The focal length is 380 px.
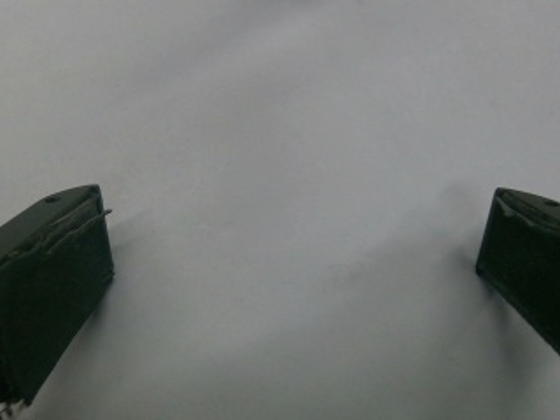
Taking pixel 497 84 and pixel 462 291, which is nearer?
pixel 462 291

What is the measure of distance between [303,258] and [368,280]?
17 millimetres

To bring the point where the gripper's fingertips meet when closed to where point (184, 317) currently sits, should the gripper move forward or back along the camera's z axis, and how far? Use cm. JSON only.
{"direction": "back", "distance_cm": 2.4}

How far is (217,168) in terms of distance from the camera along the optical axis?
0.347 feet

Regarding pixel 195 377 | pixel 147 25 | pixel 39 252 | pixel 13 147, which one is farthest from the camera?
pixel 147 25

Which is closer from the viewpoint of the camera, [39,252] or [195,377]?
[39,252]

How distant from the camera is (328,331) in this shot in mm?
90

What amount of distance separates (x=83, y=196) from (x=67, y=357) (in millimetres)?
39

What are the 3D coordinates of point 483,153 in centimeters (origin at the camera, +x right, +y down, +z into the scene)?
(6.0, -1.7, 11.4)

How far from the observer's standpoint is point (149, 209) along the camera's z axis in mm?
99

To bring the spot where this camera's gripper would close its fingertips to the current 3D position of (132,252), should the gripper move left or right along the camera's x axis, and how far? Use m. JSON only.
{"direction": "left", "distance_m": 0.045}

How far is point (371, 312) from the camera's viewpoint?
0.093 meters

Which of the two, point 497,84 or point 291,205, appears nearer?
point 291,205

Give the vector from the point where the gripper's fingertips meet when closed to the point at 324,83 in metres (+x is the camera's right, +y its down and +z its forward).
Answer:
(0.007, -0.047, 0.008)

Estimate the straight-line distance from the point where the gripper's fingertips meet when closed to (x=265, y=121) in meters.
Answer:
0.035

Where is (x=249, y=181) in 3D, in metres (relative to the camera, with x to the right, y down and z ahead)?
(-0.009, -0.008, 0.105)

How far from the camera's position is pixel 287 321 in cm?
9.0

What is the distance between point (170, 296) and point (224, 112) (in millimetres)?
56

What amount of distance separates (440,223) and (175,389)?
78 mm

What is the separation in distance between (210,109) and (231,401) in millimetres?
80

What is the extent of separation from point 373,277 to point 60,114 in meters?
0.101

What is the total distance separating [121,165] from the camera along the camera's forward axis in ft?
0.341

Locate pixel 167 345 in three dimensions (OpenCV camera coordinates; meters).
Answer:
(-0.026, 0.031, 0.086)

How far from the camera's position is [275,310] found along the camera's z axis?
91 mm

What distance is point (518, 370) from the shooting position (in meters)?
0.090

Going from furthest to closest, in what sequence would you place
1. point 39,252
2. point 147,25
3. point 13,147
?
1. point 147,25
2. point 13,147
3. point 39,252

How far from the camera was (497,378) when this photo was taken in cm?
8.9
